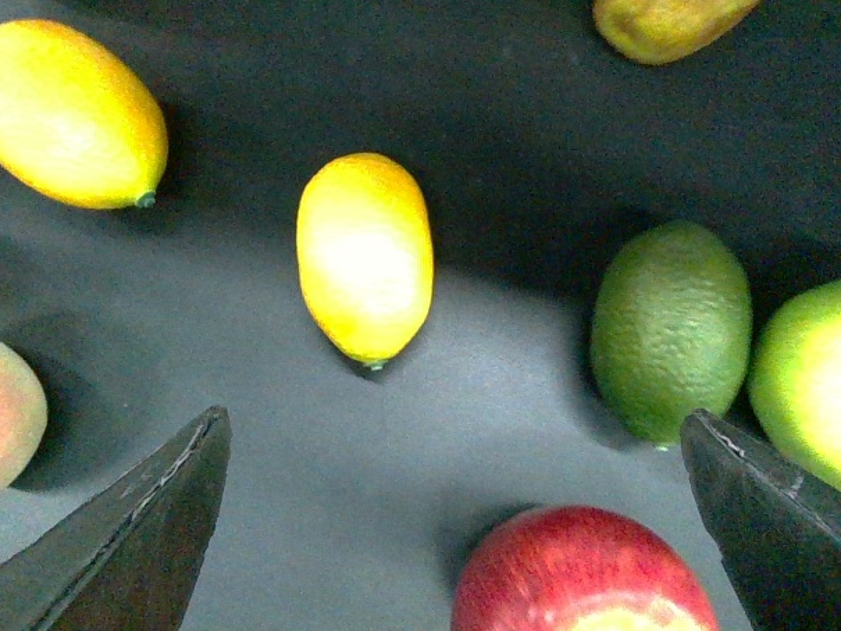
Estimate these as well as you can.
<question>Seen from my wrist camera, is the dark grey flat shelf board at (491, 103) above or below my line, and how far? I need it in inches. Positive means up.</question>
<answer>0.8</answer>
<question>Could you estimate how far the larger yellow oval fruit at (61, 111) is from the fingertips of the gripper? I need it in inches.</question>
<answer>7.8</answer>
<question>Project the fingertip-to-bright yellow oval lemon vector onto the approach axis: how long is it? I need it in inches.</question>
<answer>4.4</answer>
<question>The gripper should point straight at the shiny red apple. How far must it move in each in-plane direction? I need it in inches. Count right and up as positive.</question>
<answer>1.8, -3.4</answer>
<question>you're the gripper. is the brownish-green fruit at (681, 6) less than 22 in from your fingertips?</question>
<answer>Yes.</answer>
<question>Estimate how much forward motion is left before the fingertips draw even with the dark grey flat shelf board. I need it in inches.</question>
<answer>8.1</answer>
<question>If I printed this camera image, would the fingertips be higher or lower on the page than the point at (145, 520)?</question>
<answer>Higher.</answer>
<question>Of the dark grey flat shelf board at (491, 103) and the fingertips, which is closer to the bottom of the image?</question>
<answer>The fingertips.</answer>
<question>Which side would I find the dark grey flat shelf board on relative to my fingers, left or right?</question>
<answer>right</answer>
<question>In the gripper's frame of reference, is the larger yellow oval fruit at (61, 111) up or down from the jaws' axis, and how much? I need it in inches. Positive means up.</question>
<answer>1.1</answer>
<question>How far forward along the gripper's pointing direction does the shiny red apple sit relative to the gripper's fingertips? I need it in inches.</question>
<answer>1.1</answer>
